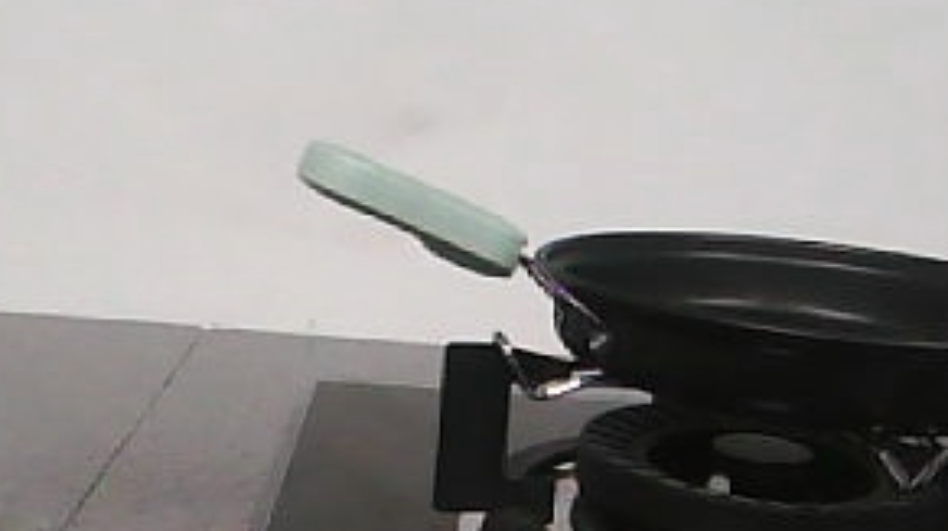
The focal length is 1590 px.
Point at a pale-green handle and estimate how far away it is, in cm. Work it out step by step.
Location: (408, 206)
Endpoints: (303, 154), (521, 263)
Apparent size = √((521 − 303)² + (263 − 154)²) = 244 px
Actual size ≈ 6.2 cm
Distance from the camera = focal length × actual size ÷ apparent size = 1590 × 6.2 ÷ 244 = 40.4 cm
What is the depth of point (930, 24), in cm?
71.9
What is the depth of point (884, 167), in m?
0.74
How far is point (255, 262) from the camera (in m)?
0.75
